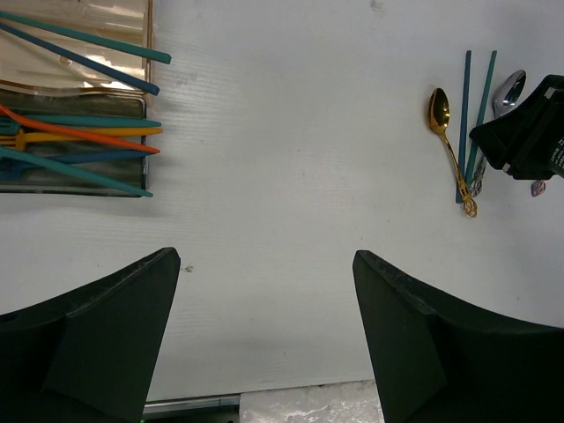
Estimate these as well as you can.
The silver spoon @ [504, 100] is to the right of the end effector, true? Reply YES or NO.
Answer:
YES
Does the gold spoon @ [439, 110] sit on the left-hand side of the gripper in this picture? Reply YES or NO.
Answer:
NO
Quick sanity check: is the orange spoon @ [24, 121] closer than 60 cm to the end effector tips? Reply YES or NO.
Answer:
YES
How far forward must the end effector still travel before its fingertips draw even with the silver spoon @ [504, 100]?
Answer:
I'd say 29.6 cm.
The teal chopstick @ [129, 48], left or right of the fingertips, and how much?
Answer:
Approximately 11.4 cm to the left.
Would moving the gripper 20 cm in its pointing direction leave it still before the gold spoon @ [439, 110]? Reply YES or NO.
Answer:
YES
